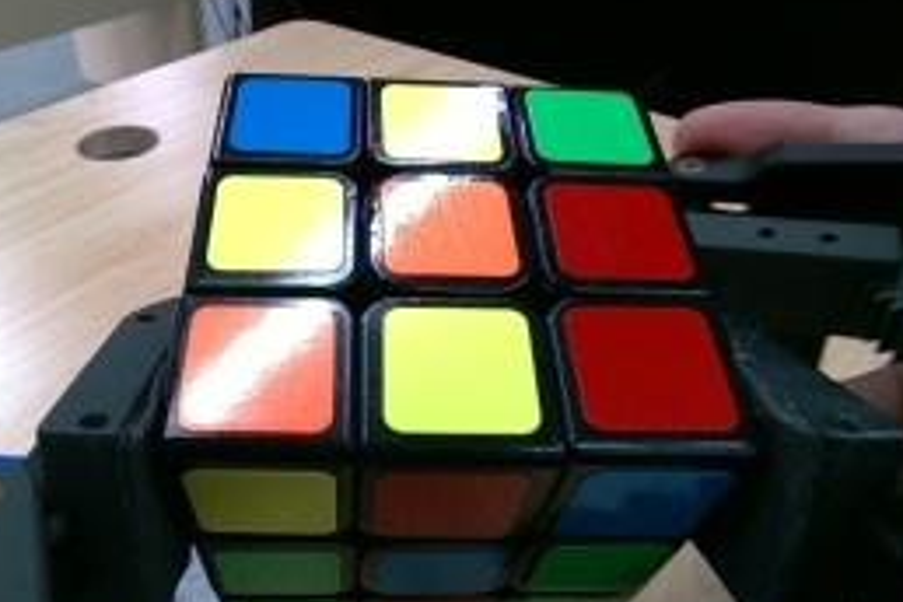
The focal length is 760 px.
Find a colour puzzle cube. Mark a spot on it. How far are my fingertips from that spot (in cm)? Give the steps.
Where the fingertips would meet: pixel (416, 353), depth ≈ 11.2 cm
Colour puzzle cube: pixel (456, 449), depth ≈ 6.4 cm
Ahead = object depth - fingertip depth = 6.4 - 11.2 = -4.8 cm
Right of the fingertips ≈ -0.1 cm
Down from the fingertips ≈ 0.7 cm
Distance = √(ahead² + right² + down²) = √((-4.8)² + (-0.1)² + 0.7²) = 4.9 cm
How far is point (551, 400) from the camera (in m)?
0.07
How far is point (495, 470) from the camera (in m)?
0.07
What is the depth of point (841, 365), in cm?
29.8
